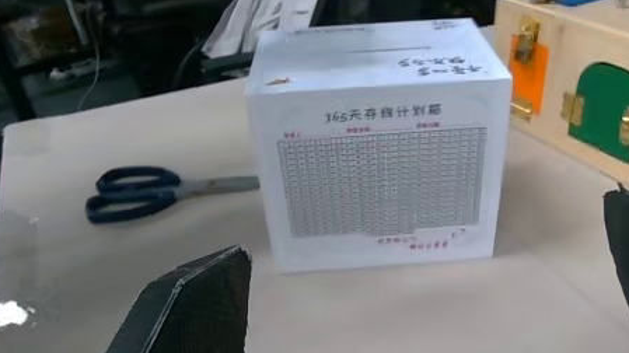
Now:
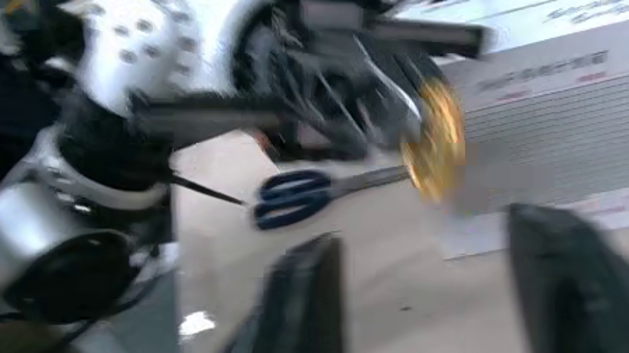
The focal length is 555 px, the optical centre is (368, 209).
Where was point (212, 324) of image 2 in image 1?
[22, 317]
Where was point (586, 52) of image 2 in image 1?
[425, 102]
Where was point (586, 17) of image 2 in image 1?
[429, 71]
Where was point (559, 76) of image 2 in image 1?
[400, 119]
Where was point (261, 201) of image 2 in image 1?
[98, 192]
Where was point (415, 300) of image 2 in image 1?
hidden
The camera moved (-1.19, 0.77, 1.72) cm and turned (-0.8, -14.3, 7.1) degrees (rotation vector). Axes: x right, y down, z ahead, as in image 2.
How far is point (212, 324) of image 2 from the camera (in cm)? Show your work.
Same point in image 1: (22, 317)
Lens distortion: small
Without the rotation = (22, 317) rotated by (0.8, 14.3, -7.1) degrees = (205, 327)
Parallax in x = 205 - 212 = -7 px, too small to triangulate
Depth ≈ 36.3 cm
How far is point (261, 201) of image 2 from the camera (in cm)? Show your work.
Same point in image 1: (98, 192)
Lens distortion: small
Without the rotation = (98, 192) rotated by (0.8, 14.3, -7.1) degrees = (253, 209)
Parallax in x = 253 - 261 = -8 px, too small to triangulate
Depth ≈ 48.4 cm
